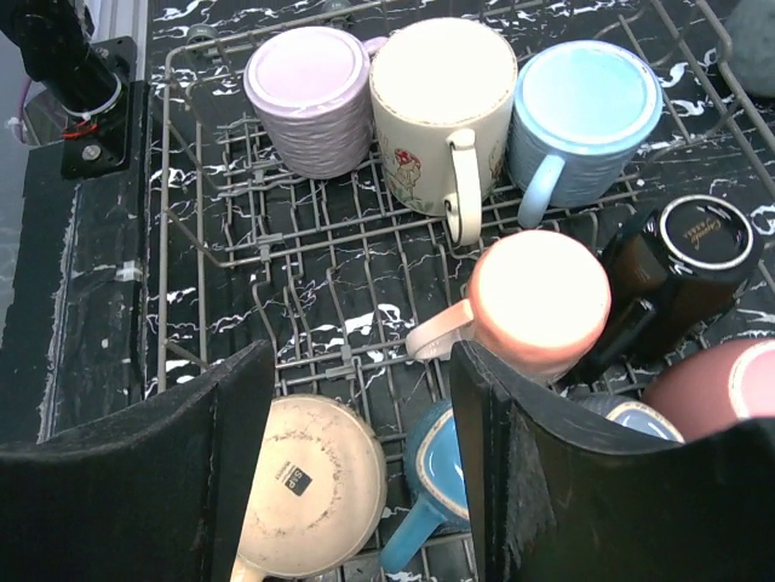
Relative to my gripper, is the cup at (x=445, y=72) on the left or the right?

I'd say right.

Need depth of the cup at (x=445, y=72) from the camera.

The camera is 32.0 cm from the cup at (x=445, y=72).

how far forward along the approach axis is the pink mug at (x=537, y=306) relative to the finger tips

I'd say 8.3 cm.

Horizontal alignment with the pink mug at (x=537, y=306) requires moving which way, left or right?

Right, no doubt.

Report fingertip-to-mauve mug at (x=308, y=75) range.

My estimate: 29.3 cm.

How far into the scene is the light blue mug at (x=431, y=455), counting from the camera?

Maybe 23.3 cm.

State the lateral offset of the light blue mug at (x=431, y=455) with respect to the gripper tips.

For the light blue mug at (x=431, y=455): 2.9 cm to the right.

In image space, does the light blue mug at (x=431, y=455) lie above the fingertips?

No.

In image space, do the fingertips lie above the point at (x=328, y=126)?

No.

